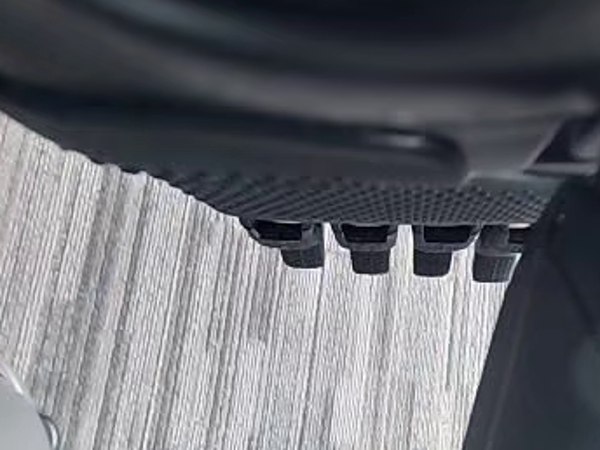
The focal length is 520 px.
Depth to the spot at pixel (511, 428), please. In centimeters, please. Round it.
I'd say 6 centimeters.
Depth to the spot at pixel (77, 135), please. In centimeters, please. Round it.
I'd say 7 centimeters.
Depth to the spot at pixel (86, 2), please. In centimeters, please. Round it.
I'd say 6 centimeters.
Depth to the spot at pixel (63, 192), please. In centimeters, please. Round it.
I'd say 61 centimeters.
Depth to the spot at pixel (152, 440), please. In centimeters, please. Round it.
I'd say 56 centimeters.
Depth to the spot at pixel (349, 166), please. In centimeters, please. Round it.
I'd say 6 centimeters.
